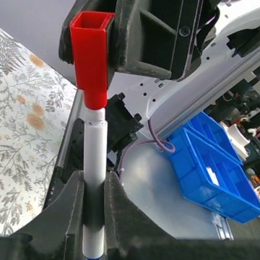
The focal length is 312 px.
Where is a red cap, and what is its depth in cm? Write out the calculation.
Pixel: (90, 57)
Edges: (73, 58), (107, 61)
Size in pixels = √((107 − 73)² + (61 − 58)²) = 34 px
True size ≈ 1.1 cm
Depth = focal length × true size / size in pixels = 312 × 1.1 / 34 = 10.1 cm
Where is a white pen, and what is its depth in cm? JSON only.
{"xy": [95, 155], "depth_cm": 12.0}
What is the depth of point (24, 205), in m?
0.457
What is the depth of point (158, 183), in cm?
78.9
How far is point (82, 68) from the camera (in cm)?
10.3
